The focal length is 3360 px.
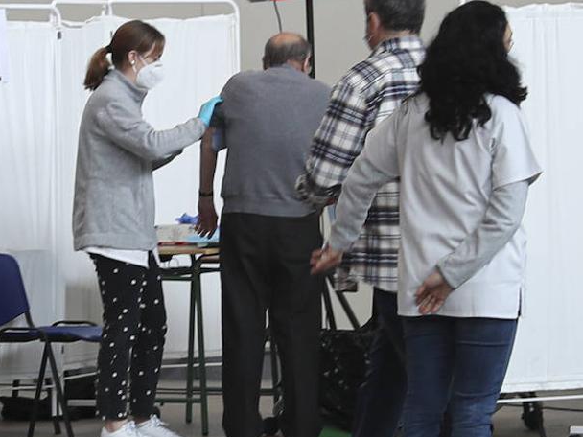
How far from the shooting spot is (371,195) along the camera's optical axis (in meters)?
8.08

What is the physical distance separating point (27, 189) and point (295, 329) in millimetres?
1915

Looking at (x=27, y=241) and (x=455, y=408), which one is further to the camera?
(x=27, y=241)

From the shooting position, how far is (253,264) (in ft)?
40.7

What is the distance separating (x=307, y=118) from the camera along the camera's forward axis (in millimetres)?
12467

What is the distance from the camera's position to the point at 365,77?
30.5ft

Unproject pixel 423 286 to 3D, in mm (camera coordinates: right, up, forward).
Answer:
(293, -150, 7490)

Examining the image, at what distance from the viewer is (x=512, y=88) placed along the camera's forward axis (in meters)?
7.57

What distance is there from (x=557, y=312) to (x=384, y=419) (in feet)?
13.0

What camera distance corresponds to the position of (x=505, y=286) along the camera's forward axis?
7509 millimetres

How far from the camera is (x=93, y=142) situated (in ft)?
41.3

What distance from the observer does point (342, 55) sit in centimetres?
1879

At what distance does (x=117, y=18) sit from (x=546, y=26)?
8.88ft

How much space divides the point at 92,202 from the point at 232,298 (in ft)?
2.11

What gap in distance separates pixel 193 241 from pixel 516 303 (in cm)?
643

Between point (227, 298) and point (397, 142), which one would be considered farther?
point (227, 298)

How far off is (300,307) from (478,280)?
4.94 m

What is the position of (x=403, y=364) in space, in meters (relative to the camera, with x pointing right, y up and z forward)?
(0.27, -0.36, 8.21)

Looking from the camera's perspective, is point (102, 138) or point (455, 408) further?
point (102, 138)

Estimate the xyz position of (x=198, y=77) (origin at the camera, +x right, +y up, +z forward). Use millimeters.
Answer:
(-410, 627, 14883)

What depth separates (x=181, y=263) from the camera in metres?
15.9
